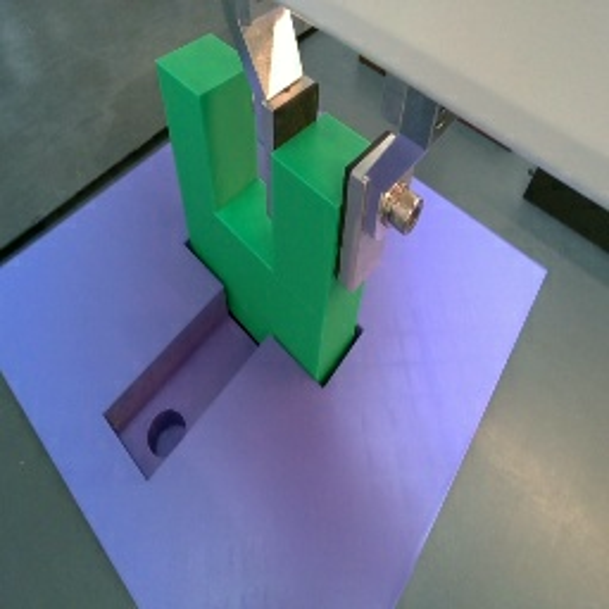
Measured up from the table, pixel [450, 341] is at two inches.
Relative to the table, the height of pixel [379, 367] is two inches.
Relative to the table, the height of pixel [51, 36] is three inches.
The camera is eight inches above the table.
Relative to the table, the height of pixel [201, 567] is two inches.
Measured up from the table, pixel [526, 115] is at seven inches.
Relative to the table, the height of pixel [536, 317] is zero inches.
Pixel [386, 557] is two inches above the table.
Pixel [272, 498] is two inches above the table.
